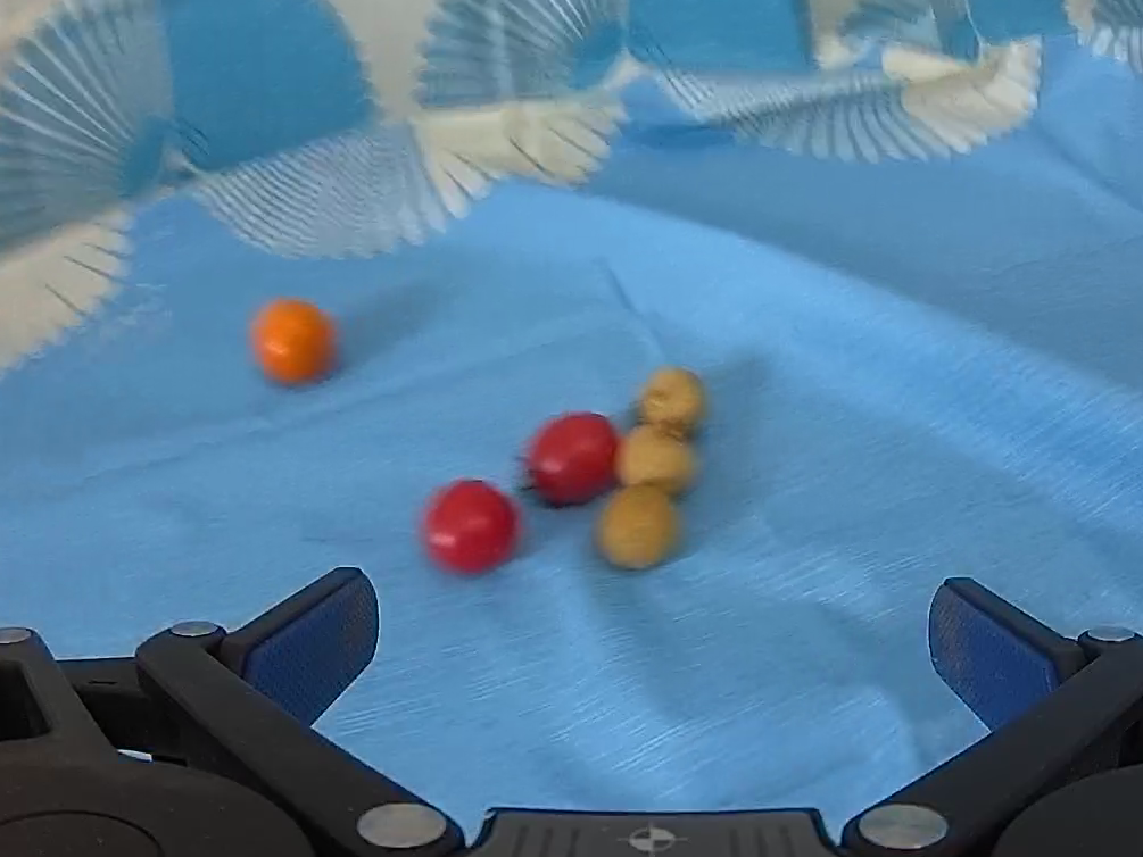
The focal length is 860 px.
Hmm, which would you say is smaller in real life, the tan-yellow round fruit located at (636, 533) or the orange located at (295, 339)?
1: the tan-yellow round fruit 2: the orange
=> 1
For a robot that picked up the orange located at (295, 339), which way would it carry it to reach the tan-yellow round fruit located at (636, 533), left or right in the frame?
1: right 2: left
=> 1
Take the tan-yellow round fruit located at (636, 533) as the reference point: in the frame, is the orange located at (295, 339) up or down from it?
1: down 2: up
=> 2
